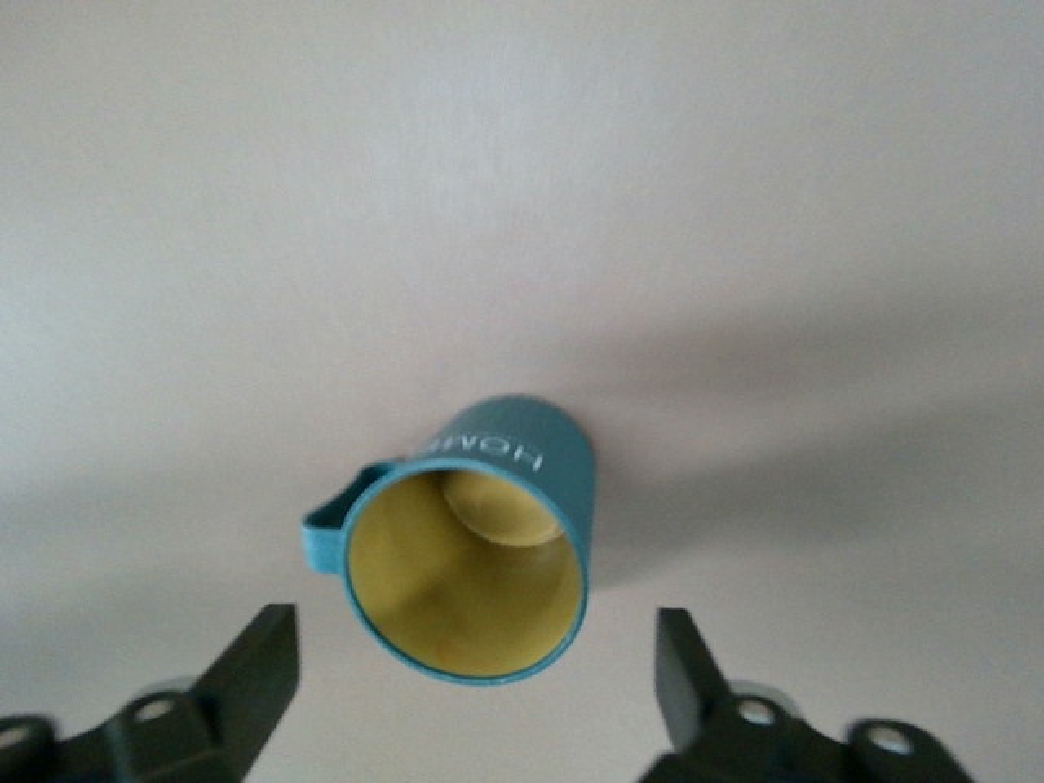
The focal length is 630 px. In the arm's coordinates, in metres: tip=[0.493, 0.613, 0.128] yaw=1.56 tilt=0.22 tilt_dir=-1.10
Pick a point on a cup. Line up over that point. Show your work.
Cup: at (475, 561)
Where the gripper would land: (555, 461)
Gap right in the image ≈ -0.033 m
Gap up in the image ≈ -0.041 m
Image right, in the arm's axes = (cos(yaw), sin(yaw)) = (cos(1.56), sin(1.56)) = (0.011, 1.000)
Image up, in the arm's axes = (-sin(yaw), cos(yaw)) = (-1.000, 0.011)
Move = gap right * image right + gap up * image up = -0.033 * (0.011, 1.000) + (-0.041) * (-1.000, 0.011) = (0.041, -0.033) m
Goal = tip + move = (0.493, 0.613) + (0.041, -0.033) = (0.534, 0.580) m
Length of the move = sqrt(0.041^2 + (-0.033)^2) = 0.053 m
Already lined up (within 0.02 m)? 0.053 >= 0.02, so no
